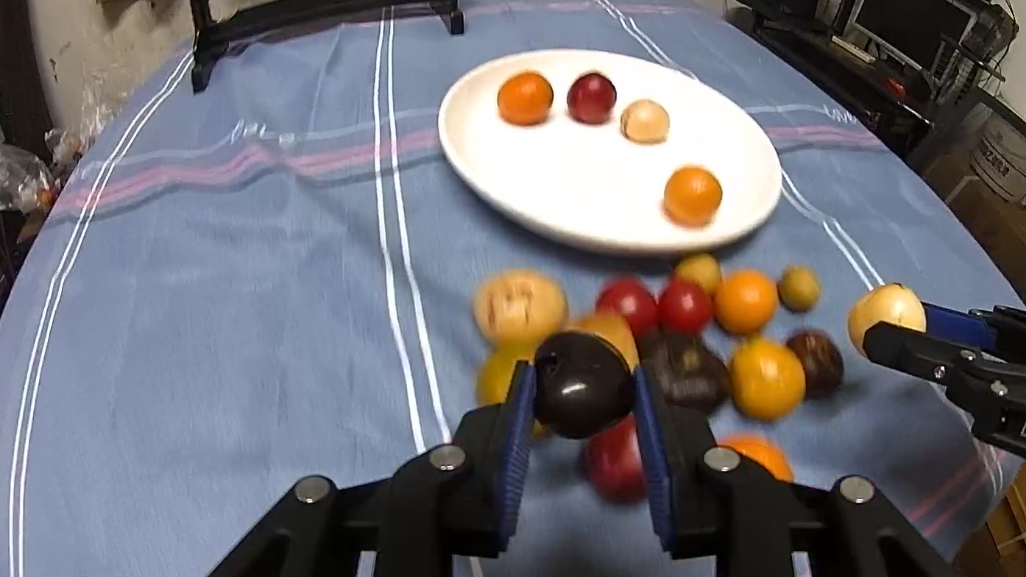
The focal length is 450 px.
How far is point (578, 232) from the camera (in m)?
0.235
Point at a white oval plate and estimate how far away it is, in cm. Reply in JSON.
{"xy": [584, 187], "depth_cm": 30.6}
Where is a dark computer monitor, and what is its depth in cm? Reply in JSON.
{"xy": [907, 18], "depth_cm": 105.4}
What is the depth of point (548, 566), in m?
0.147
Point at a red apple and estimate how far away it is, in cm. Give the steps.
Pixel: (592, 94)
Edge pixels: (568, 90), (613, 105)
Size in the image = √((613 - 568)² + (105 - 90)²) = 47 px
Physical size ≈ 3.8 cm
Depth = focal length × physical size / size in the image = 450 × 3.8 / 47 = 36.4 cm
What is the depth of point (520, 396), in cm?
9.9
